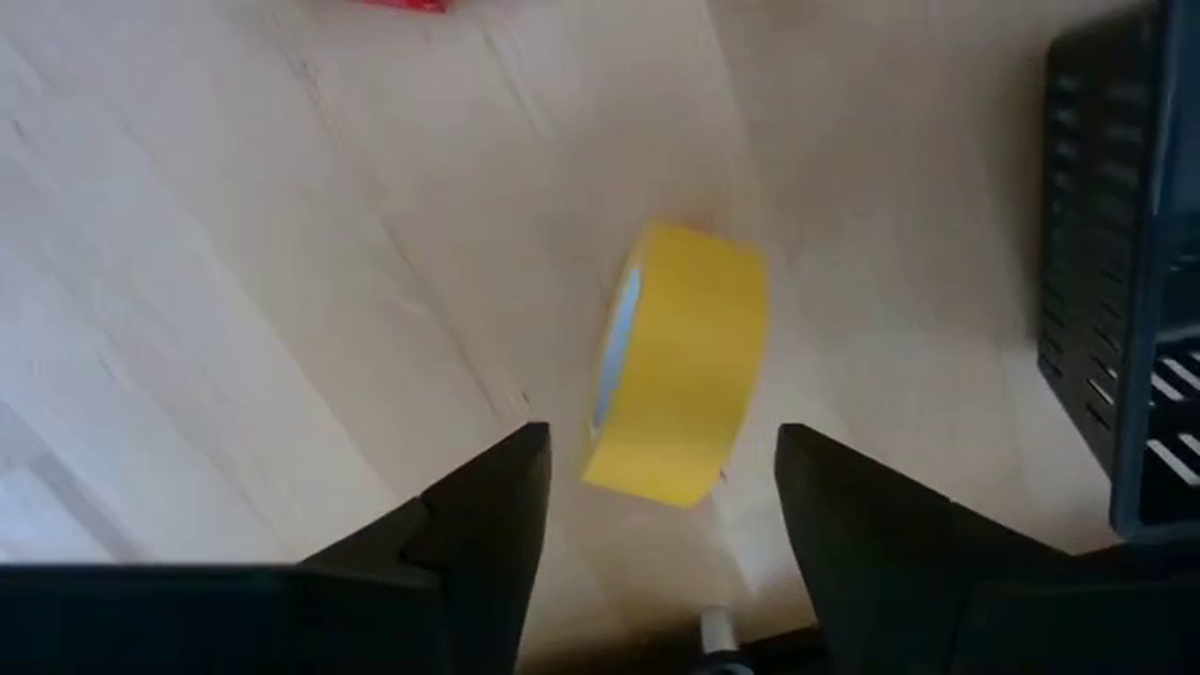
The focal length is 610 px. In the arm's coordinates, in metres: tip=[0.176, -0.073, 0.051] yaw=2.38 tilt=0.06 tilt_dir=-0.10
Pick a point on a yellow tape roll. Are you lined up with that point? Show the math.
Yellow tape roll: pixel (675, 366)
Going straight down, the gripper lands at: (661, 442)
Error right in the picture ≈ 0.002 m
Error up in the picture ≈ 0.015 m
Picture right, in the arm's axes = (cos(yaw), sin(yaw)) = (cos(2.38), sin(2.38)) = (-0.724, 0.690)
Picture up, in the arm's axes = (-sin(yaw), cos(yaw)) = (-0.690, -0.724)
Move = error right × picture right + error up × picture up = 0.002 × (-0.724, 0.690) + 0.015 × (-0.690, -0.724) = (-0.012, -0.009) m
New position = tip + move = (0.176, -0.073) + (-0.012, -0.009) = (0.164, -0.082) m
Length of the move = √((-0.012)² + (-0.009)²) = 0.015 m
Lined up (within 0.02 m)? 0.015 < 0.02, so yes
